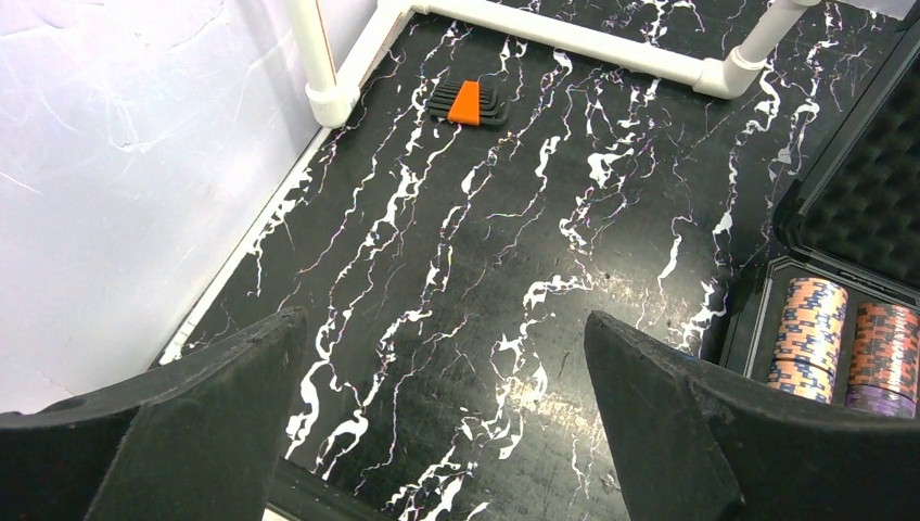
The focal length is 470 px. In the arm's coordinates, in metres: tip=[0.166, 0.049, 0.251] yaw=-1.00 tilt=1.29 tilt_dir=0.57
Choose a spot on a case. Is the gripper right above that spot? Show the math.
Case: at (847, 208)
Going straight down, the gripper lands at: (441, 409)
Offset right in the image: about 0.310 m
Offset up in the image: about 0.140 m
Image right, in the arm's axes = (cos(yaw), sin(yaw)) = (cos(-1.00), sin(-1.00)) = (0.540, -0.841)
Image up, in the arm's axes = (-sin(yaw), cos(yaw)) = (0.841, 0.540)
Move = offset right * image right + offset up * image up = 0.310 * (0.540, -0.841) + 0.140 * (0.841, 0.540) = (0.285, -0.185) m
New position = tip + move = (0.166, 0.049) + (0.285, -0.185) = (0.451, -0.136) m
Length of the move = sqrt(0.285^2 + (-0.185)^2) = 0.340 m
Lined up (within 0.02 m)? 0.340 >= 0.02, so no
